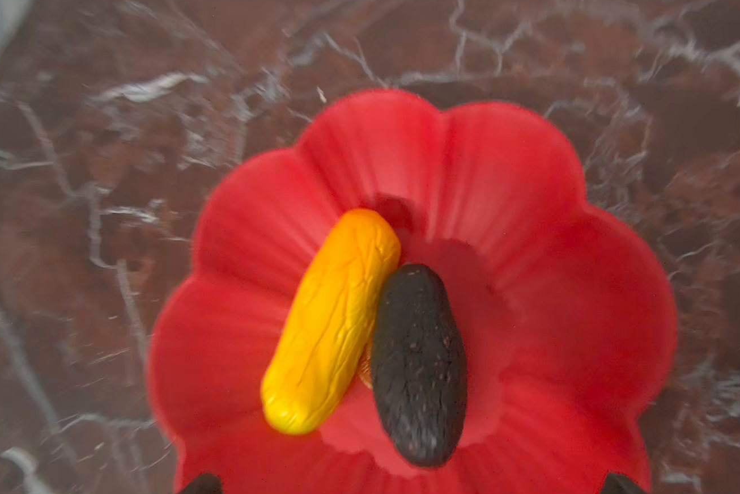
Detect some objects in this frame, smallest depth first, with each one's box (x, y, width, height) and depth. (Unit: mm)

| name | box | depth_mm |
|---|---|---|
| black oval object | [371, 264, 96, 204] | 175 |
| yellow oblong object | [261, 209, 140, 225] | 203 |

